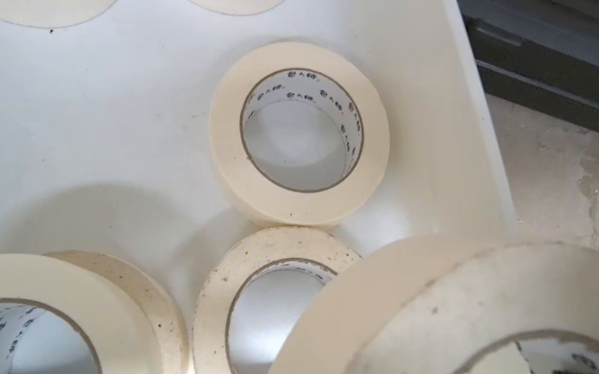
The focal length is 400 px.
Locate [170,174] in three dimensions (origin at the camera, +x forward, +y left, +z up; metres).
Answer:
(0.273, 0.085, 0.007)

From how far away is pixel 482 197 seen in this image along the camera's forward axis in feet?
0.71

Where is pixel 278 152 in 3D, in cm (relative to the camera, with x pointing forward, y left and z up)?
(29.0, 1.4, 2.1)

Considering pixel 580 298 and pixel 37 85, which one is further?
pixel 37 85

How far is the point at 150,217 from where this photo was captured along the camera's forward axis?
263 millimetres

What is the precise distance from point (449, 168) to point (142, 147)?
0.653 feet

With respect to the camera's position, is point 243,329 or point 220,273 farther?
point 243,329

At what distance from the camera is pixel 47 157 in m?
0.26

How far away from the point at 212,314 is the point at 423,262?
0.16m

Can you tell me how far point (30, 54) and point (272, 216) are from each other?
0.630 ft

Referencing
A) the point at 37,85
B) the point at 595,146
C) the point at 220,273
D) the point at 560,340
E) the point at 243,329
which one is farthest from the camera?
the point at 595,146

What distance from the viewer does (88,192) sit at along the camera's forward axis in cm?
26.1

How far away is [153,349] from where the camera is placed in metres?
0.19

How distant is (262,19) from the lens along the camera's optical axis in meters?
0.32

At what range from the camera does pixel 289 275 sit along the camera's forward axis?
265mm

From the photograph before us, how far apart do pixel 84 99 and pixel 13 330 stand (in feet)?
0.46

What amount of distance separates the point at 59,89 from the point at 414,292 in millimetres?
282

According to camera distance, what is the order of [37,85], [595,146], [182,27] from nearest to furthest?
[37,85] → [182,27] → [595,146]

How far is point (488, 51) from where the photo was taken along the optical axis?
0.28m

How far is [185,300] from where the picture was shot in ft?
0.82

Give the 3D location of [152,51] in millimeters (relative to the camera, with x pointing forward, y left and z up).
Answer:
(297, 102, 88)

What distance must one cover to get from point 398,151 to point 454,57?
0.251 feet

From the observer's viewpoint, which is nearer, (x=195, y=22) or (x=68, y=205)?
(x=68, y=205)
